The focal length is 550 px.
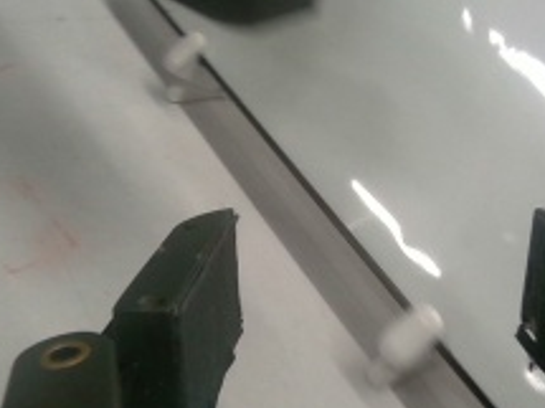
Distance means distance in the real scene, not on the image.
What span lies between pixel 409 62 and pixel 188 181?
0.346 ft

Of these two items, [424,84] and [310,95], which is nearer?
[424,84]

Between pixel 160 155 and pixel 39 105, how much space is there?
0.193ft

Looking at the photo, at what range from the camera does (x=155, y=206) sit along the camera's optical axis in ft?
0.76

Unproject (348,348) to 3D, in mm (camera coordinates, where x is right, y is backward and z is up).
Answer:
(28, -200, -53)

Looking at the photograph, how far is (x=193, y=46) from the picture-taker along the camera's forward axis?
0.865 ft

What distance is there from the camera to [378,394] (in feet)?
0.62

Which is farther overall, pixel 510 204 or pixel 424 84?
pixel 424 84

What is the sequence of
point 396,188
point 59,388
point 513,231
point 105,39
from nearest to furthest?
point 59,388
point 513,231
point 396,188
point 105,39

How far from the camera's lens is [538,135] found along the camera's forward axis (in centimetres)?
17.4

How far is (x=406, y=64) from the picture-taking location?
0.21 meters

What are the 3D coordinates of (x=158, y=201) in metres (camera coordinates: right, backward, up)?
(-0.046, -0.233, 0.001)

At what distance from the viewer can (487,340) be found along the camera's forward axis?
166 mm

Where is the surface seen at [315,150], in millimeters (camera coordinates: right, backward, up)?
(18, -218, 21)

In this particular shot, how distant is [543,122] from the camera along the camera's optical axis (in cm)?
17.4

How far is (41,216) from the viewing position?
0.22 meters

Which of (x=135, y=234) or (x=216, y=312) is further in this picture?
(x=135, y=234)

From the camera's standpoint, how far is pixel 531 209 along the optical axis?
17.0 cm

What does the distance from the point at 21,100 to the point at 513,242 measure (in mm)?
216

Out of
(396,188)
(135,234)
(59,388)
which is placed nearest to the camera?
(59,388)

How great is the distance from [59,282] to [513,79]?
6.73 inches

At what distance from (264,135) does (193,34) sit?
2.72 inches
